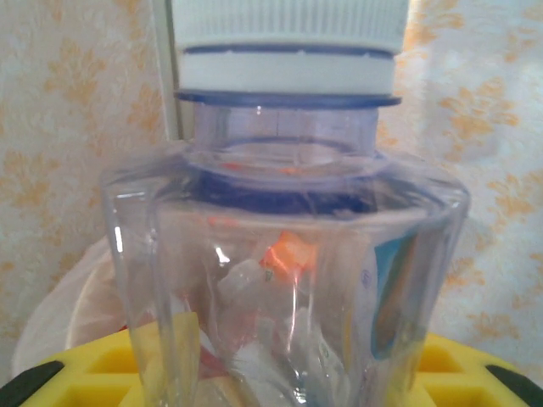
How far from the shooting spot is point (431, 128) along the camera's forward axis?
0.30 metres

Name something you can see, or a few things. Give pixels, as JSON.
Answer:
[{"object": "blue neck ring", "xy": [288, 100]}]

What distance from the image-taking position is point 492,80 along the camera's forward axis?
261 mm

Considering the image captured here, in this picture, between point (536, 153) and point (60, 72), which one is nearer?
point (60, 72)

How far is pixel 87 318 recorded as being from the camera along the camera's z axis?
0.24 metres

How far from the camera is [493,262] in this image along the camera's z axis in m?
0.36

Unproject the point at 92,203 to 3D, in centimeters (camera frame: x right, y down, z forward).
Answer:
(-17.9, 0.0, 33.8)

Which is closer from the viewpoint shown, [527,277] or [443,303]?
[527,277]

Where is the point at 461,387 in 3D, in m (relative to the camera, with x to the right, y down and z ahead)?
(0.033, 0.031, 0.056)

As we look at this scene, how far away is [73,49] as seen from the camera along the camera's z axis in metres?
0.26

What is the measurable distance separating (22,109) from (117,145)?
0.339 feet

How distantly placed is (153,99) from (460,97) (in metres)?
0.30

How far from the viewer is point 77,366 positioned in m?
0.06

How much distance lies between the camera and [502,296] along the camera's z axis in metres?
0.38

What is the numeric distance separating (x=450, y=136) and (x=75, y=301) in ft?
1.11

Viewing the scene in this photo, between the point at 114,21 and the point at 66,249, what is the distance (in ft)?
0.72

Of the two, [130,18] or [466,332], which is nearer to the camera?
[130,18]

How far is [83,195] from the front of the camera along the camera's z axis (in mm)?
324
